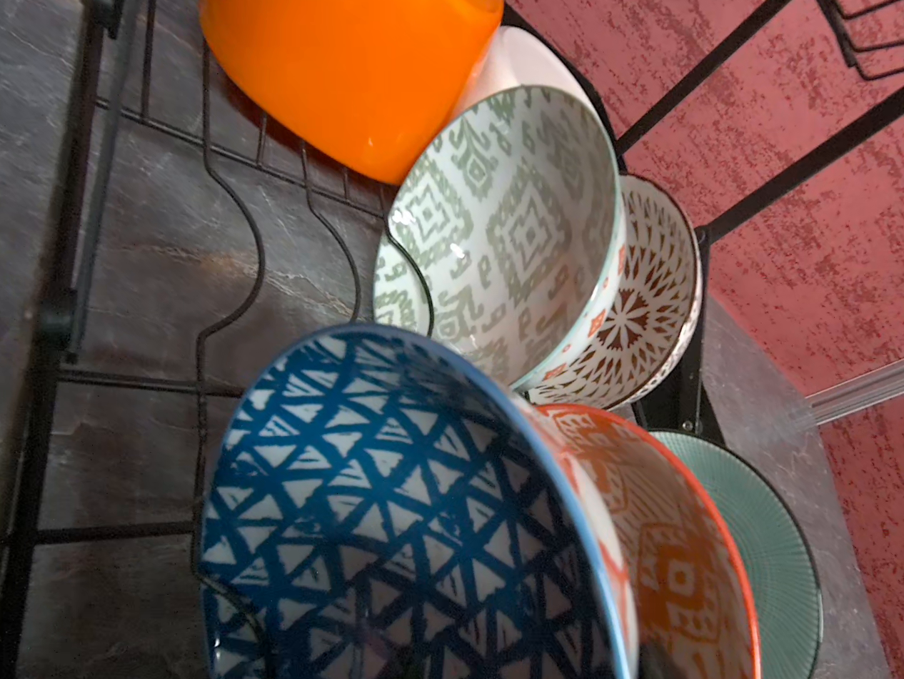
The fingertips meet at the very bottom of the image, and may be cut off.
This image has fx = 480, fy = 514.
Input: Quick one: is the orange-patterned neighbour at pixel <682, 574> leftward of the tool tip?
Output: no
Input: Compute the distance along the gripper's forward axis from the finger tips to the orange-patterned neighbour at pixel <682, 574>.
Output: 3.1 centimetres
